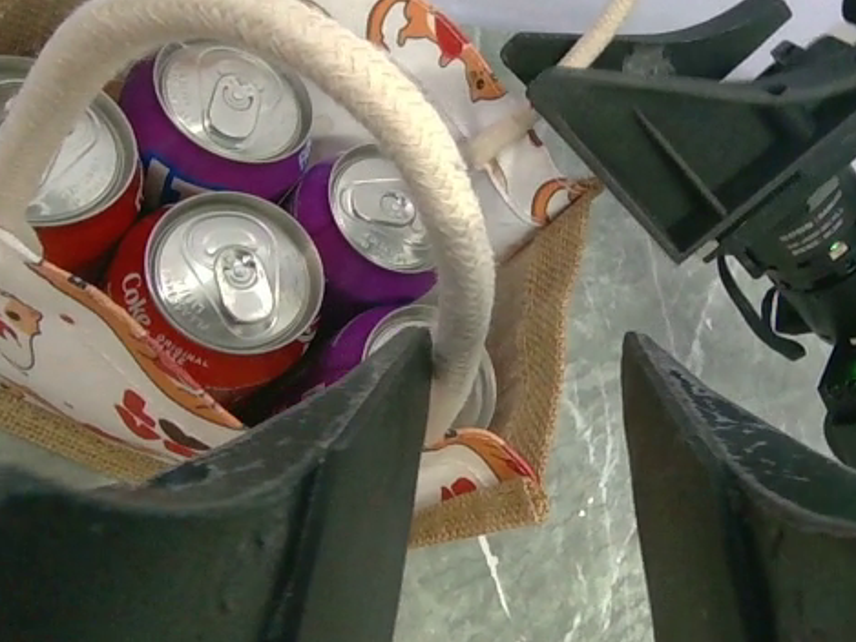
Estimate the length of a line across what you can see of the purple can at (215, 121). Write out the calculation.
Actual size ≈ 5.8 cm
Edges: (134, 128), (310, 115)
Size in the image = √((310 − 134)² + (128 − 115)²) = 176 px
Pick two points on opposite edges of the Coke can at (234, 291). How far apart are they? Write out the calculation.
Actual size ≈ 6.1 cm
Edges: (156, 212), (300, 357)
Size in the image = √((300 − 156)² + (357 − 212)²) = 204 px
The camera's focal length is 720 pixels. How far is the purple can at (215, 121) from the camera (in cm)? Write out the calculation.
Depth = focal length × actual size / size in the image = 720 × 5.8 / 176 = 23.7 cm
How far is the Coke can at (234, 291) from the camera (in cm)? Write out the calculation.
Depth = focal length × actual size / size in the image = 720 × 6.1 / 204 = 21.5 cm
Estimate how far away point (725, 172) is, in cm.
26.2
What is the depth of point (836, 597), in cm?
5.4
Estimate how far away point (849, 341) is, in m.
0.32
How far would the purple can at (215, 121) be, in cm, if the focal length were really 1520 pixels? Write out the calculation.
Depth = focal length × actual size / size in the image = 1520 × 5.8 / 176 = 50.1 cm
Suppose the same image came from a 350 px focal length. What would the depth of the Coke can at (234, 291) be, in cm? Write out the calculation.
Depth = focal length × actual size / size in the image = 350 × 6.1 / 204 = 10.5 cm
